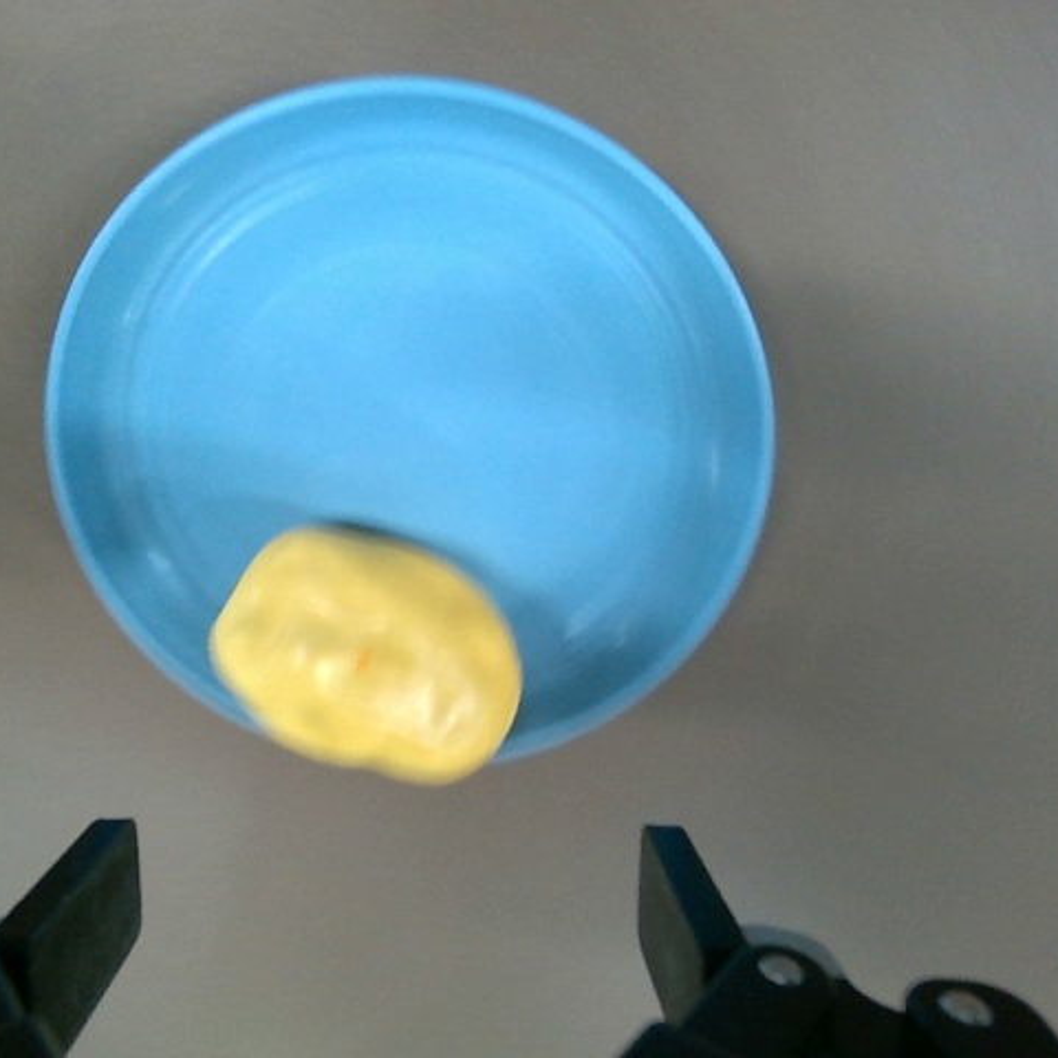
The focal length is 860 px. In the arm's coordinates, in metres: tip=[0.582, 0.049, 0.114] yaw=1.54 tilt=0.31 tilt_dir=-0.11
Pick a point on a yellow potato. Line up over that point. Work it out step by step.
Yellow potato: pixel (366, 651)
Where the gripper would land: (418, 623)
Error right in the image ≈ -0.014 m
Error up in the image ≈ -0.005 m
Image right, in the arm's axes = (cos(yaw), sin(yaw)) = (cos(1.54), sin(1.54)) = (0.031, 1.000)
Image up, in the arm's axes = (-sin(yaw), cos(yaw)) = (-1.000, 0.031)
Move = error right × image right + error up × image up = -0.014 × (0.031, 1.000) + (-0.005) × (-1.000, 0.031) = (0.005, -0.014) m
Goal = tip + move = (0.582, 0.049) + (0.005, -0.014) = (0.587, 0.035) m
Distance to move = √(0.005² + (-0.014)²) = 0.015 m
Already lined up (within 0.02 m)? 0.015 < 0.02, so yes
